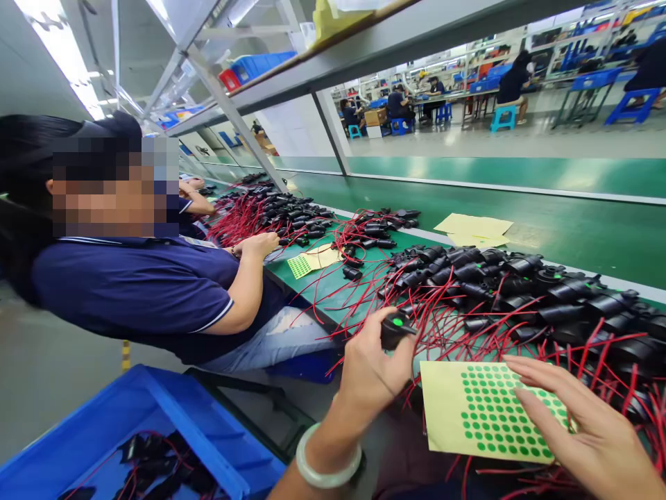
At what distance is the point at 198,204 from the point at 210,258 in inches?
39.08

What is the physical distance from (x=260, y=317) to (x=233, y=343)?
112 millimetres

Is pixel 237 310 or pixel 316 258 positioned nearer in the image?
pixel 237 310

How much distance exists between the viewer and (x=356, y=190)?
143.6cm

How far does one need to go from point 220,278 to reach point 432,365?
54.6 centimetres

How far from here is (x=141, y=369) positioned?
0.618m

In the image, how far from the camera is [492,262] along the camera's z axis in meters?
0.372

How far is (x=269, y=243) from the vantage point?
2.158 feet

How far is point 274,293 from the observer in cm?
82.7

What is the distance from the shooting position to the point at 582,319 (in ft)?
0.879

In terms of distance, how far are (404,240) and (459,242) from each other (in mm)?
158

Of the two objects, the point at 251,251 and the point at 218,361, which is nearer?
the point at 251,251

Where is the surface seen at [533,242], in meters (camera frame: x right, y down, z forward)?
(0.518, -0.027, 0.488)

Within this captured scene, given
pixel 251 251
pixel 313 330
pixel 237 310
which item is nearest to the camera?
pixel 237 310

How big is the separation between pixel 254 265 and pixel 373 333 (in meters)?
0.478

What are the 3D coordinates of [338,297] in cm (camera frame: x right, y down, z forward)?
(1.6, 16.0, 55.1)

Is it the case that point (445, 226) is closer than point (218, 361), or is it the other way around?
point (445, 226)

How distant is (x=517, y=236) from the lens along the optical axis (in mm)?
525

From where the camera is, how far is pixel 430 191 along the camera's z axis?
100.5 cm

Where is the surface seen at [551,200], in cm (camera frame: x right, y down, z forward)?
(74.2, -22.8, 63.3)

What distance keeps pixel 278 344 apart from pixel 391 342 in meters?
0.576

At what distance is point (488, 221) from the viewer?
0.609 meters

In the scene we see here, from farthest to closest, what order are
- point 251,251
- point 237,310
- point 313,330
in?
point 313,330 > point 251,251 > point 237,310
